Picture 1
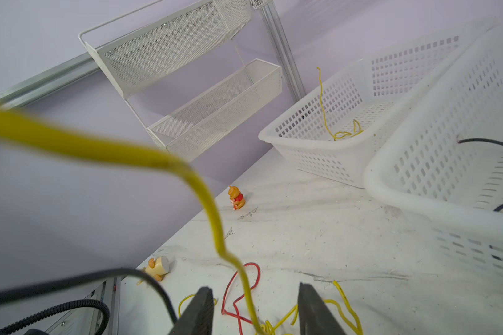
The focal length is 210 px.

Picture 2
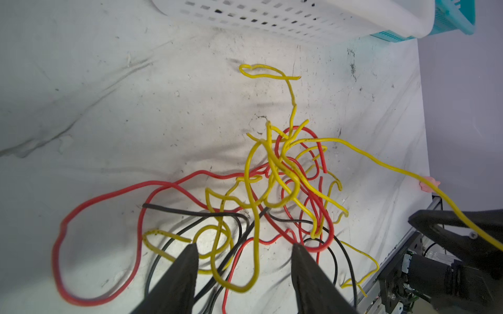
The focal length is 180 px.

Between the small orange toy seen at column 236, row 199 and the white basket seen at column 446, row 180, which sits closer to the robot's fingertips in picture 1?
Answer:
the white basket
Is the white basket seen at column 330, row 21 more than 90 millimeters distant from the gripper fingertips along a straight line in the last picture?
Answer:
yes
